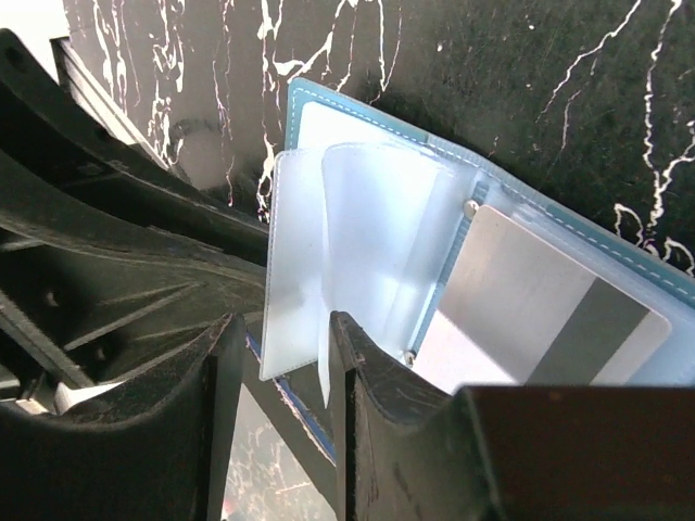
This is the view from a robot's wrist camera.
How far away from the viewer does the spot at pixel (339, 299) sit?
Answer:
15.4 cm.
Let me know how far beyond the spot at pixel (201, 474) the spot at pixel (447, 307) sits along the viewing direction.
Answer:
6.6 cm.
Depth estimate for the spot at pixel (345, 434), please.
Answer:
10.1 cm.
Who is nearer to the camera, the spot at pixel (694, 24) or the spot at pixel (408, 195)?
Answer:
The spot at pixel (694, 24).
what depth is the spot at pixel (167, 152) at
Answer:
34.4 cm.
Distance between the spot at pixel (201, 474) and the spot at pixel (167, 152) please
Answer:
30.2 cm.
